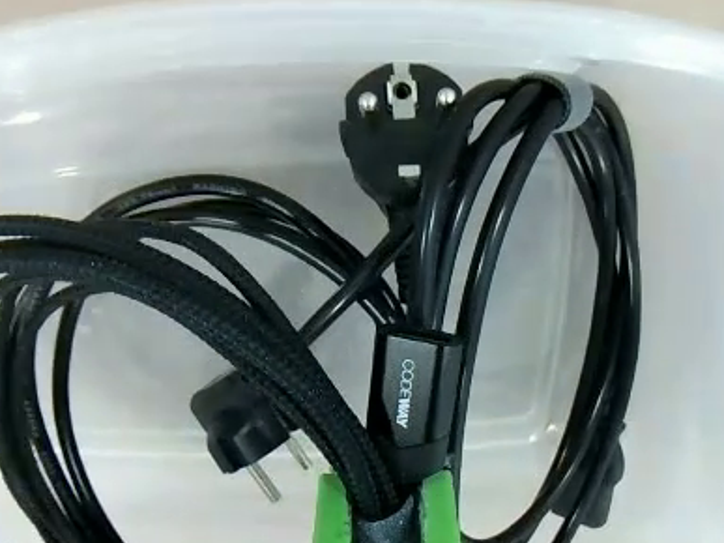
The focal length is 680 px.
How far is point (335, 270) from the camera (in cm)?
20.9
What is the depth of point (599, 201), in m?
0.208
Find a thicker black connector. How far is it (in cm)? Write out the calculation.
Pixel: (418, 366)
Edge pixels: (402, 481), (421, 332)
Size in pixels = √((421 - 402)² + (481 - 332)²) = 150 px
True size ≈ 3.2 cm
Depth = focal length · true size / size in pixels = 680 · 3.2 / 150 = 14.5 cm
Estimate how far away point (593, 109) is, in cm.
18.5
